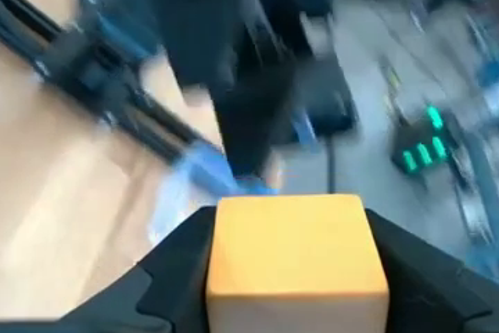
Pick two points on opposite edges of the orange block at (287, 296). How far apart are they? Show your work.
Actual span ≈ 3.1 cm
Endpoints: (205, 296), (388, 296)
Apparent span = 388 - 205 = 183 px
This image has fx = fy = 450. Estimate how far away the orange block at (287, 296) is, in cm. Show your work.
Depth = focal length × actual span / apparent span = 450 × 3.1 / 183 = 7.6 cm
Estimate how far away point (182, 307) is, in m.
0.065
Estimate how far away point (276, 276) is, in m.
0.076
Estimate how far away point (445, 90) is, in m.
3.793
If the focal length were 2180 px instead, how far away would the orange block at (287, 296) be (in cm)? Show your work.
Depth = focal length × actual span / apparent span = 2180 × 3.1 / 183 = 36.9 cm
